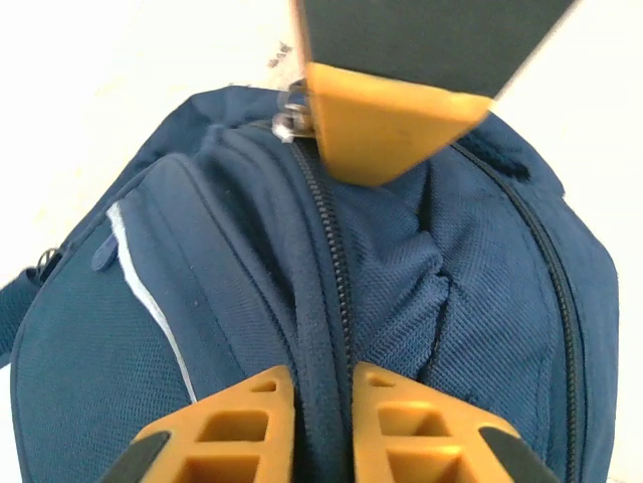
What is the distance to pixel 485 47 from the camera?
0.198 ft

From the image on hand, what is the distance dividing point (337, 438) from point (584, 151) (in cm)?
23.4

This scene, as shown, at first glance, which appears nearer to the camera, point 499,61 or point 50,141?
point 499,61

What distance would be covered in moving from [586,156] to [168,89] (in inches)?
15.67

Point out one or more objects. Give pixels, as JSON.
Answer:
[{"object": "zipper track", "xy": [337, 263]}]

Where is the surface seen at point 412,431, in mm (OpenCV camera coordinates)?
(18, 35, 73)

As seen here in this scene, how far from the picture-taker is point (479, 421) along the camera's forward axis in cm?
6.4

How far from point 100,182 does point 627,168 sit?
445 mm

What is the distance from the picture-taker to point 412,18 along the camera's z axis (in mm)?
58

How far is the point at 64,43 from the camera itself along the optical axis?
519 mm

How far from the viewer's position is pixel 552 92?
248 millimetres

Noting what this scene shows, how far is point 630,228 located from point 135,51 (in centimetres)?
54.1

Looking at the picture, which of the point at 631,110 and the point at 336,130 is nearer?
the point at 336,130

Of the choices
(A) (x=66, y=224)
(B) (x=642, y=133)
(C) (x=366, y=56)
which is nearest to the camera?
(C) (x=366, y=56)

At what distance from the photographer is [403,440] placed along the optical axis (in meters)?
0.060

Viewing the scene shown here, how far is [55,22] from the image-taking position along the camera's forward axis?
506 millimetres

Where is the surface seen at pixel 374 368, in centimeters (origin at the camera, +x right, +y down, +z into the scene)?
(1.2, 2.8, 8.6)

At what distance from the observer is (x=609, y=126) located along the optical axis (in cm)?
22.6
